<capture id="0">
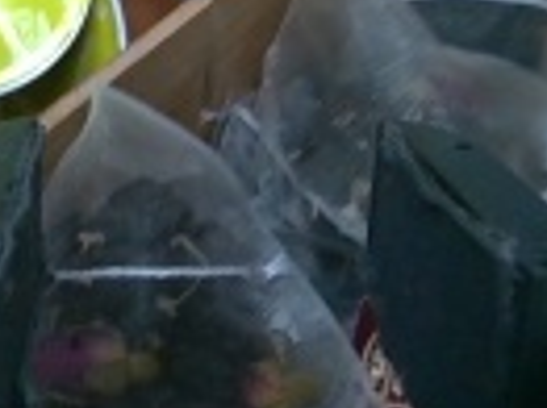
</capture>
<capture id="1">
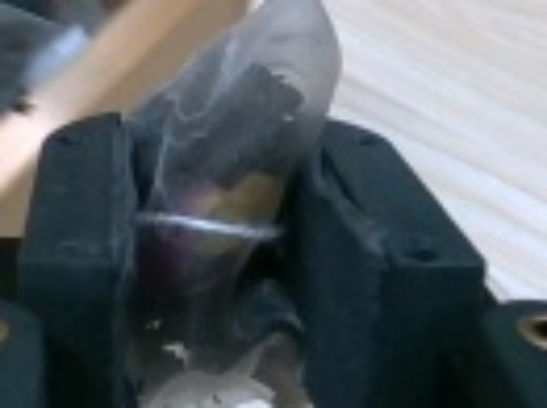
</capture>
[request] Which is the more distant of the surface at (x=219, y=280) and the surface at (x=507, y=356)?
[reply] the surface at (x=219, y=280)
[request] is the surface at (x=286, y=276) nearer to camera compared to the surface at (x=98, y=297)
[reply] no
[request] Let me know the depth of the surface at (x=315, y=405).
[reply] 93 millimeters
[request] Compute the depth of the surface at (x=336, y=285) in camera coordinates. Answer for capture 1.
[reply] 86 millimeters
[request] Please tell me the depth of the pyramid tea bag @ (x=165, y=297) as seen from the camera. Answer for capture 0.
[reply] 118 millimeters
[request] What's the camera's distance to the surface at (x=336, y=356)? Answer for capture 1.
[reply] 87 millimeters
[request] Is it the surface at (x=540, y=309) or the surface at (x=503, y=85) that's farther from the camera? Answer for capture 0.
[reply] the surface at (x=503, y=85)
